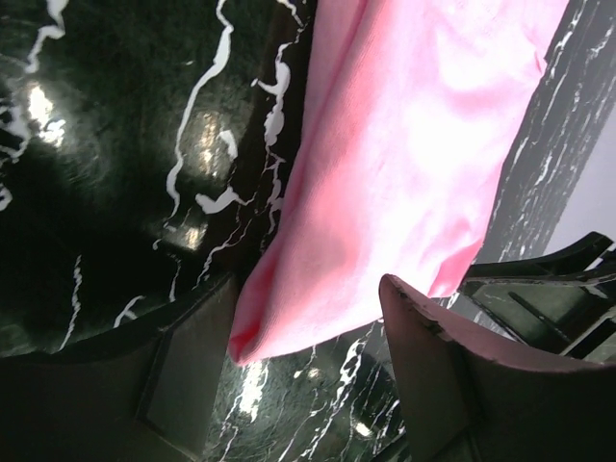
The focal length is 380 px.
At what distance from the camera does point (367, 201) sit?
0.160 metres

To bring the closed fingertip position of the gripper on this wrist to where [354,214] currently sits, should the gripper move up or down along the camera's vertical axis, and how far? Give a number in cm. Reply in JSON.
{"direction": "up", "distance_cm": 2.8}

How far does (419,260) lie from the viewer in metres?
0.223

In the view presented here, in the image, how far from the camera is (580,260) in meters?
0.298

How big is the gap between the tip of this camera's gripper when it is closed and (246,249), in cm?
2.7

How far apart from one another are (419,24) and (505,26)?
0.277 ft

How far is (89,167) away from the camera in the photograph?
100mm

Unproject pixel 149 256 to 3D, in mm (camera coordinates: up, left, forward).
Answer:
(-7, 53, 123)

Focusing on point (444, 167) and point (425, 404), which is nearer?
point (425, 404)

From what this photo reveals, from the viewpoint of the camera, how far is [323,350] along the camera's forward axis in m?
0.234

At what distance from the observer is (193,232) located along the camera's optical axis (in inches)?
5.18

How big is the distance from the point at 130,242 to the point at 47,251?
22 mm

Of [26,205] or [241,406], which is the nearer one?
[26,205]

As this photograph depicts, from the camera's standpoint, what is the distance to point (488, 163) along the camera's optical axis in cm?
25.7

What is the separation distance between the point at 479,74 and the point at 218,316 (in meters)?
0.182

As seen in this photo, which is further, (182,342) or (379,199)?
(379,199)

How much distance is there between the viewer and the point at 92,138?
0.098 m

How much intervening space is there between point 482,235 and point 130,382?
10.85 inches

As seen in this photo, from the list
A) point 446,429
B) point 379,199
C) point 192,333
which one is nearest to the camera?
point 446,429

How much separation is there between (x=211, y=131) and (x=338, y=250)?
0.069m

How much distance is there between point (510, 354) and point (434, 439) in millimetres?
29

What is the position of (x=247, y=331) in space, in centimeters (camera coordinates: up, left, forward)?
(-3.8, 2.4, 14.7)

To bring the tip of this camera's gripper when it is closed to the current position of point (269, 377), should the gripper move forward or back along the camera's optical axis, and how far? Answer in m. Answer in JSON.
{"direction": "forward", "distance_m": 0.053}

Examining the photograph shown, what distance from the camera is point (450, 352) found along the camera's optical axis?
0.077 metres

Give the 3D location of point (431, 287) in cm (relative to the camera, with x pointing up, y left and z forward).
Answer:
(-3.6, -8.4, 25.7)

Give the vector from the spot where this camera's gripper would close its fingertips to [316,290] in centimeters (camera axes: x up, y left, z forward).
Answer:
(-0.3, -0.5, 0.4)

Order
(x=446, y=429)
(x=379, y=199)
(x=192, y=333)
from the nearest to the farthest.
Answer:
(x=446, y=429) → (x=192, y=333) → (x=379, y=199)
